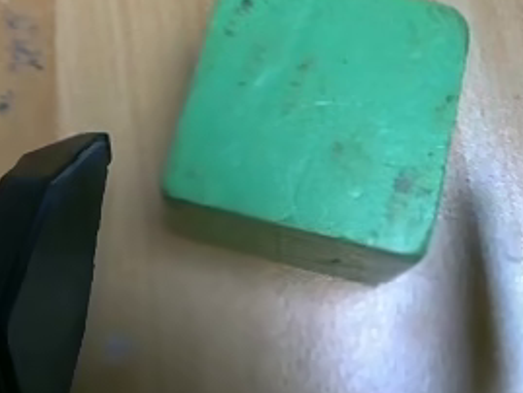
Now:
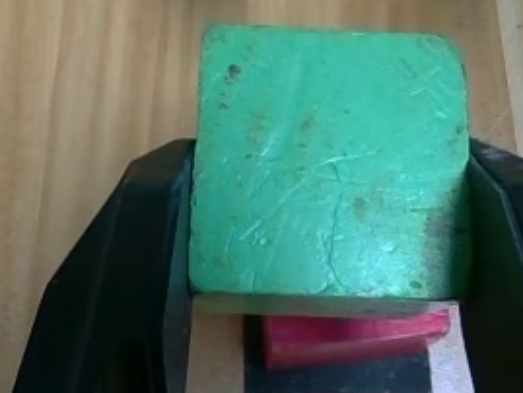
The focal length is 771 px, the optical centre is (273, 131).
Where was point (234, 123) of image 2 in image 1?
moved
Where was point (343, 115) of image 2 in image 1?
moved
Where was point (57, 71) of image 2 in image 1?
out of view
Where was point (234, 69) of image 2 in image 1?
moved
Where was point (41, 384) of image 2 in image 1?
on the gripper
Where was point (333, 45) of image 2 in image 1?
moved
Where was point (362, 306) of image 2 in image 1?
on the gripper
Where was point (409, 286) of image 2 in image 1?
moved
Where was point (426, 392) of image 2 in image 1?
out of view
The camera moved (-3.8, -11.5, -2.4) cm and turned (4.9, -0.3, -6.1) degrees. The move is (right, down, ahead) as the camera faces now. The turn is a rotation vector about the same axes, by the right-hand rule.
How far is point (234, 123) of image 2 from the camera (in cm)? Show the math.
In image 1: it moved, so can't triangulate
Estimated depth ≈ 11.1 cm
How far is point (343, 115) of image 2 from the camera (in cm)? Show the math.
In image 1: it moved, so can't triangulate
Estimated depth ≈ 11.1 cm
